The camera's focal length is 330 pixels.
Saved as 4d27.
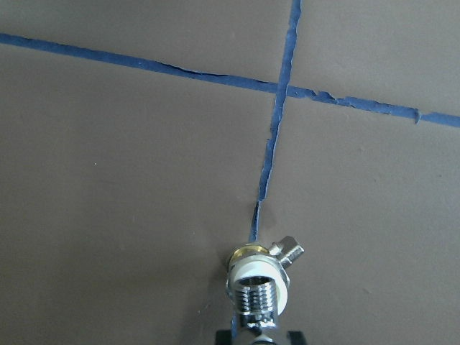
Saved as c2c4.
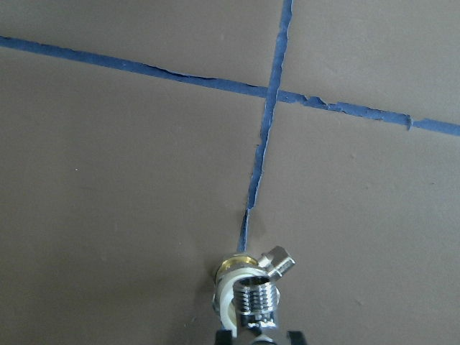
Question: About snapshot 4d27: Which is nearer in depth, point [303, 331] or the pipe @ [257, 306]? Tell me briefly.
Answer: Going with the pipe @ [257, 306].

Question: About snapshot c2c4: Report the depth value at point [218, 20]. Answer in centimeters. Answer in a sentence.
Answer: Its depth is about 30.4 cm.

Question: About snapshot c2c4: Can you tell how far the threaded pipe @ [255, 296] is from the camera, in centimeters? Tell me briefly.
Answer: Roughly 17.3 cm.

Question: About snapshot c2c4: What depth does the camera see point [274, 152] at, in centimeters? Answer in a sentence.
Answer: Its depth is about 29.5 cm.

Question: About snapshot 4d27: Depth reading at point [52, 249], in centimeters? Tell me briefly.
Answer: 30.2 cm from the camera.

